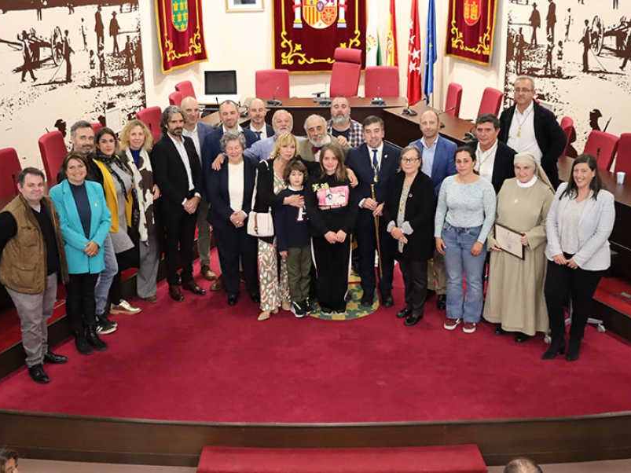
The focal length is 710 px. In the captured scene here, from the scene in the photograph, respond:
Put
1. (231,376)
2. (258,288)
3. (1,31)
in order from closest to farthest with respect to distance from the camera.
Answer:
(231,376) < (258,288) < (1,31)

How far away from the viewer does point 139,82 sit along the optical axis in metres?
9.76

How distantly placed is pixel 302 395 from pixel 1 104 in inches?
188

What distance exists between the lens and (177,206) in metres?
5.40

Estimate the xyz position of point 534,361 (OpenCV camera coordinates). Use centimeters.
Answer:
(146, 83, 472)

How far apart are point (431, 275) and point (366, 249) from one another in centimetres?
55

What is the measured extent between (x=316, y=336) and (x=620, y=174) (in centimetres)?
284

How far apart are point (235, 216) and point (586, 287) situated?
249cm

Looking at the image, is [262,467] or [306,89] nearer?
[262,467]

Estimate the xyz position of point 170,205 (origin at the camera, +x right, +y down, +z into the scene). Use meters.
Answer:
(-1.11, -0.24, 5.40)

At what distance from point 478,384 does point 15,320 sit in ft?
10.6

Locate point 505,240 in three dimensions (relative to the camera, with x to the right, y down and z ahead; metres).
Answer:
(1.28, 0.02, 4.78)

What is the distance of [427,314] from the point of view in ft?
17.7

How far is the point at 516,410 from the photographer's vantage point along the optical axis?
13.7 ft

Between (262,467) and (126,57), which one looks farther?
(126,57)

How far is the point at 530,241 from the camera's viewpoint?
15.2 ft

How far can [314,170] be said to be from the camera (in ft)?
17.0

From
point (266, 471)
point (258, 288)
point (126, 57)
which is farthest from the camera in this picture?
point (126, 57)

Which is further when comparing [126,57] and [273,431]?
[126,57]

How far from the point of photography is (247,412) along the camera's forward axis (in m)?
4.18

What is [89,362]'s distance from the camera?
15.6 ft

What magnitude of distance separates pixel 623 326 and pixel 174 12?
802 cm

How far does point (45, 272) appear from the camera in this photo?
167 inches
